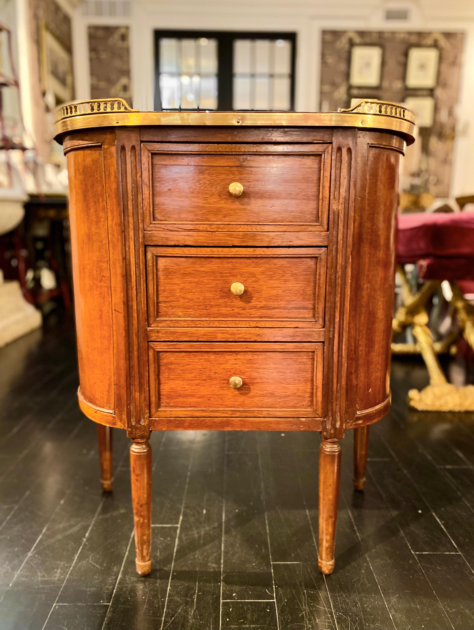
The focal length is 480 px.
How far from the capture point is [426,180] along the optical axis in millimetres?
6262

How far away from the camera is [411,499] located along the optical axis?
60.4 inches

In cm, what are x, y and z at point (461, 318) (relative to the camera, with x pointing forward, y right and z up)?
(243, 113, -2)

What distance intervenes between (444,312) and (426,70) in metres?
4.17

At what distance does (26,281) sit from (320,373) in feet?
11.8

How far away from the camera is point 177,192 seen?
102 cm

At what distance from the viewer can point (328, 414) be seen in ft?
3.62

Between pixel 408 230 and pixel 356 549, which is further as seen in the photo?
pixel 408 230

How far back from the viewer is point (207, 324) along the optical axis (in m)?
1.07

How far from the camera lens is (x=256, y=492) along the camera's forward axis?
155cm

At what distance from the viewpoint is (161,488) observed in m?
1.58

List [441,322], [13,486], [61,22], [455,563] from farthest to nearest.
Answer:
[61,22] → [441,322] → [13,486] → [455,563]

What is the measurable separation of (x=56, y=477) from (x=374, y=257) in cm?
128

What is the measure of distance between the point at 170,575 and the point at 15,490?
2.21 ft

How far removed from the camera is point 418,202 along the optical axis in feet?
18.7

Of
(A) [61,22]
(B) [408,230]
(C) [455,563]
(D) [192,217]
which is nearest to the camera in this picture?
(D) [192,217]

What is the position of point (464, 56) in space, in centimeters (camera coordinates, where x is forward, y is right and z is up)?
(656, 311, 354)

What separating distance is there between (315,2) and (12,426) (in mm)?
6541

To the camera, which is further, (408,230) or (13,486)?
(408,230)

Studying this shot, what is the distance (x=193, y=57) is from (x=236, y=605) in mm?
6937

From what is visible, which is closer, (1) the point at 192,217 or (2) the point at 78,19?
(1) the point at 192,217

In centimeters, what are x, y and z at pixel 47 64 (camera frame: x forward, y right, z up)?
(550, -217, 288)

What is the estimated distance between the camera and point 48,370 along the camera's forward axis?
9.28 feet
